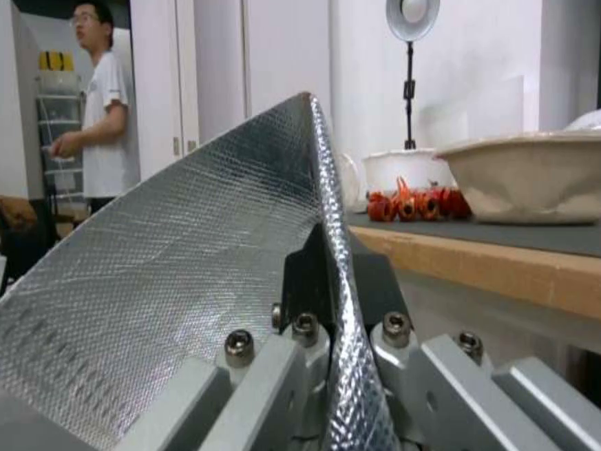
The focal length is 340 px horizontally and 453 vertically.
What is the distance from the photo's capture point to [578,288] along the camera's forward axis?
18.5 centimetres

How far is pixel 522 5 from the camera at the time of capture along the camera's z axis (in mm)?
827

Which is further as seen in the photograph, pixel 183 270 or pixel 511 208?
pixel 511 208

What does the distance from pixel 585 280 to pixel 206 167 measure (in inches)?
8.25

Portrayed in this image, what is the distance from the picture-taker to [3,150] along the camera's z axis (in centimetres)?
275.0

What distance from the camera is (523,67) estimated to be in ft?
2.72

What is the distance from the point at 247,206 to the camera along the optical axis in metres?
0.18

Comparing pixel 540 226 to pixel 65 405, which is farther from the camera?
pixel 540 226

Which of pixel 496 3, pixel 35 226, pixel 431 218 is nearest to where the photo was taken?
pixel 431 218

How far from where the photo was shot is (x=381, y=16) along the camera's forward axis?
4.168 feet

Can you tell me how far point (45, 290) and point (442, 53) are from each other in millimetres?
1136

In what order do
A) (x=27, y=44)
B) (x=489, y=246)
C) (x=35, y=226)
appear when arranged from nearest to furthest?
(x=489, y=246) → (x=35, y=226) → (x=27, y=44)

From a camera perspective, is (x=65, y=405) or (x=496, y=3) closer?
(x=65, y=405)

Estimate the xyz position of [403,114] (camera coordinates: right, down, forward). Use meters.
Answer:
(0.372, -0.298, 1.203)

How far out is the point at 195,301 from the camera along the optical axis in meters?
0.17

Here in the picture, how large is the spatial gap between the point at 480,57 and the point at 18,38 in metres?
3.69

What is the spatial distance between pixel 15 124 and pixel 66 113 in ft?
2.17

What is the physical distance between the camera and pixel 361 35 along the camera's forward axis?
1.39 metres

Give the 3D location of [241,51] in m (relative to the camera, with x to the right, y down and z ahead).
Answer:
(-0.245, -0.539, 1.395)

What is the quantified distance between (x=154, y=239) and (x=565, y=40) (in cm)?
104.9

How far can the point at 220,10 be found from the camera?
1.41 metres

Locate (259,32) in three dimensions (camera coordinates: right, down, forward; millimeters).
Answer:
(-173, -608, 1410)

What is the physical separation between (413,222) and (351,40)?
117.6 cm
